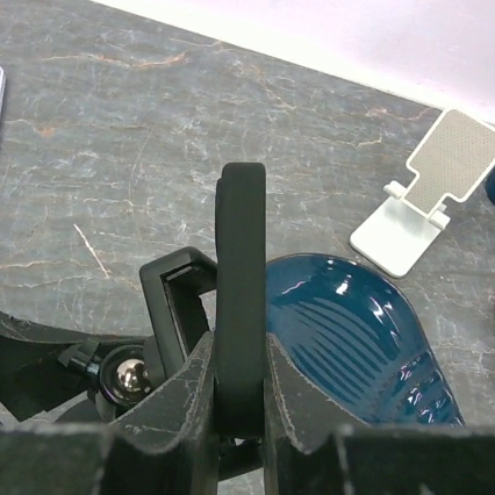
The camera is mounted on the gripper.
Operator: How long do you think the phone is, in centimetres? Just the number.
Robot: 7.3
Operator: What gripper opening do I need for the phone, in centimetres? Just the number.
Robot: 1.2
